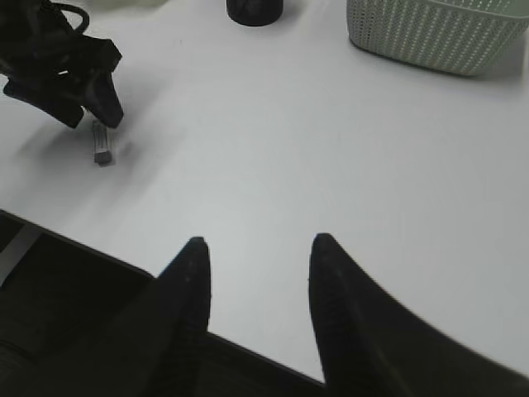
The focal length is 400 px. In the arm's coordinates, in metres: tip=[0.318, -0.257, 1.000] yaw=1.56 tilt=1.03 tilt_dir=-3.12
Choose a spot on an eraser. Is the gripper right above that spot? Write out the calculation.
Eraser: pixel (102, 142)
Going straight down, the gripper lands at: (271, 382)
Gap right in the picture ≈ -0.156 m
Gap up in the picture ≈ 0.209 m
Picture right, in the arm's axes = (cos(yaw), sin(yaw)) = (cos(1.56), sin(1.56)) = (0.011, 1.000)
Picture up, in the arm's axes = (-sin(yaw), cos(yaw)) = (-1.000, 0.011)
Move = gap right × picture right + gap up × picture up = -0.156 × (0.011, 1.000) + 0.209 × (-1.000, 0.011) = (-0.211, -0.154) m
New position = tip + move = (0.318, -0.257) + (-0.211, -0.154) = (0.107, -0.411) m
Distance to move = √((-0.211)² + (-0.154)²) = 0.261 m
Lined up (within 0.02 m)? 0.261 ≥ 0.02, so no
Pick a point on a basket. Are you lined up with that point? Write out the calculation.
Basket: pixel (430, 29)
Going straight down, the gripper lands at: (271, 382)
Gap right in the picture ≈ 0.174 m
Gap up in the picture ≈ 0.319 m
Picture right, in the arm's axes = (cos(yaw), sin(yaw)) = (cos(1.56), sin(1.56)) = (0.011, 1.000)
Picture up, in the arm's axes = (-sin(yaw), cos(yaw)) = (-1.000, 0.011)
Move = gap right × picture right + gap up × picture up = 0.174 × (0.011, 1.000) + 0.319 × (-1.000, 0.011) = (-0.317, 0.178) m
New position = tip + move = (0.318, -0.257) + (-0.317, 0.178) = (0.001, -0.079) m
Distance to move = √((-0.317)² + 0.178²) = 0.364 m
Lined up (within 0.02 m)? 0.364 ≥ 0.02, so no
